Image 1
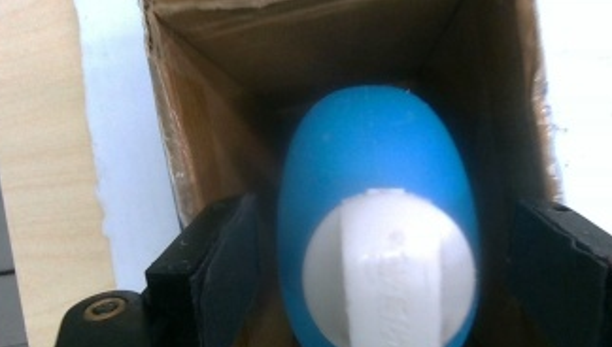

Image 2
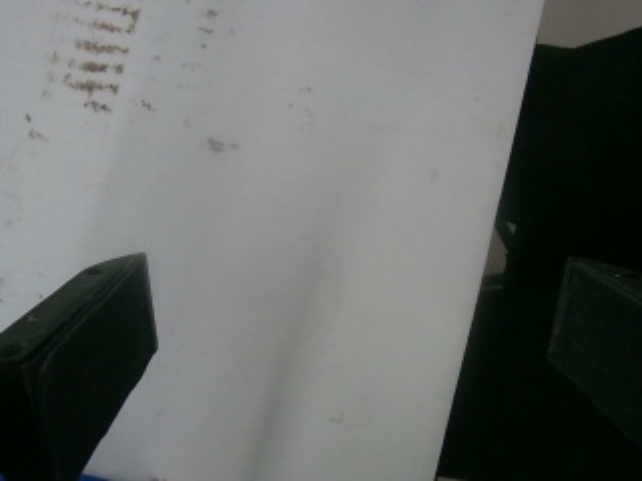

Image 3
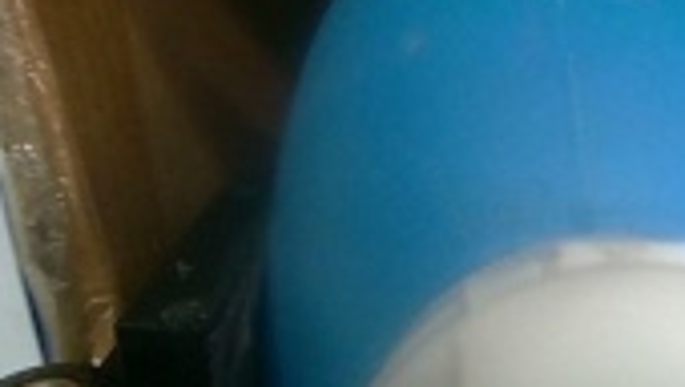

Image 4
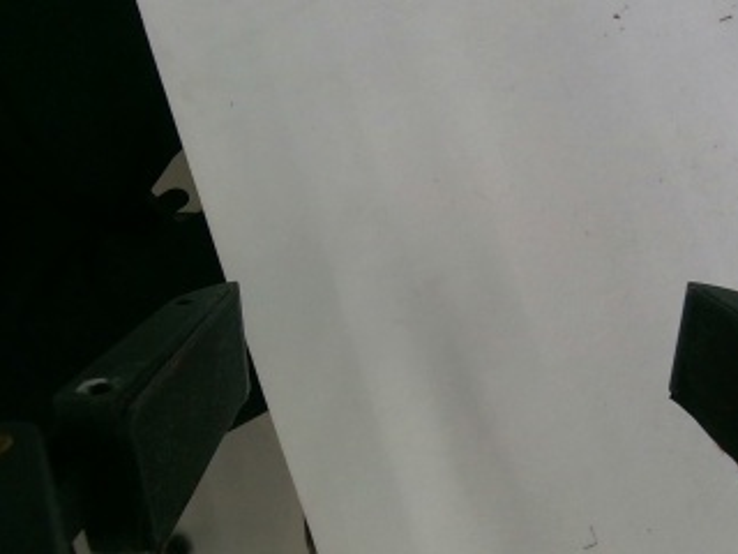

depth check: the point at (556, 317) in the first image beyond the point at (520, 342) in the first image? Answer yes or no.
No.
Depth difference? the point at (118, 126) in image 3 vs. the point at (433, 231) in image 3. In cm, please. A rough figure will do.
About 3 centimetres.
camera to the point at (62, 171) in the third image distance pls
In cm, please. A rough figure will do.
Somewhere near 8 centimetres.
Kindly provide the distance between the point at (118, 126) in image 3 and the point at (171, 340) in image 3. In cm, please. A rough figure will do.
3 centimetres or so.
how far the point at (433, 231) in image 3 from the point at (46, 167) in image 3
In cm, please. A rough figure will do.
4 centimetres or so.
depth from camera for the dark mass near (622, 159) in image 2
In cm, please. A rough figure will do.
35 centimetres from the camera.
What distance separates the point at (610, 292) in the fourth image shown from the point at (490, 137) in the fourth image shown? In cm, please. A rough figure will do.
About 8 centimetres, straight-line.
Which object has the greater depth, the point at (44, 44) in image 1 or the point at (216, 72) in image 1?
Farther: the point at (44, 44) in image 1
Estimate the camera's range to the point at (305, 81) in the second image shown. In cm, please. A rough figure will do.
Looks like 24 centimetres.
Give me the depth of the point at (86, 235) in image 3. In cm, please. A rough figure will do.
I'd estimate 8 centimetres.
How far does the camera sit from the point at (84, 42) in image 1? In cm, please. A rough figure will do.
It's roughly 30 centimetres from the lens.
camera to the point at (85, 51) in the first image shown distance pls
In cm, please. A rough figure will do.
Looks like 30 centimetres.
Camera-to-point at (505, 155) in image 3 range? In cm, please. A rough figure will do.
Estimated at 7 centimetres.
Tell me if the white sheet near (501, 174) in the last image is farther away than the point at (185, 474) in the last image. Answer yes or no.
Yes.
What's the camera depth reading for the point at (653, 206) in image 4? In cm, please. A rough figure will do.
It's about 18 centimetres away.
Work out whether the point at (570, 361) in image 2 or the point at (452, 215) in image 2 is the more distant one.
That would be the point at (452, 215) in image 2.
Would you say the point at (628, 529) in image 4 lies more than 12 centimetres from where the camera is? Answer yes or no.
Yes.
